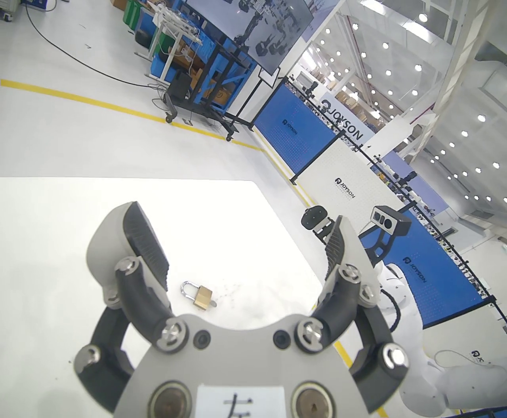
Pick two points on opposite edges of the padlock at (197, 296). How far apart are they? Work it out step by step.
Physical size ≈ 4.3 cm
Opposite edges: (194, 304), (203, 286)
Size in the image = √((203 − 194)² + (304 − 286)²) = 20 px
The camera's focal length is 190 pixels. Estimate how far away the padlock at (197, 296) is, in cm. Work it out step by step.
Distance = focal length × physical size ÷ size in the image = 190 × 4.3 ÷ 20 = 40.9 cm
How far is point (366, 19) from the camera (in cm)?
405.9
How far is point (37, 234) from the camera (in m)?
0.31
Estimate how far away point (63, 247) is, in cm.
32.7
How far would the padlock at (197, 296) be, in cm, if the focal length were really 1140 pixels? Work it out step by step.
Distance = focal length × physical size ÷ size in the image = 1140 × 4.3 ÷ 20 = 245.1 cm
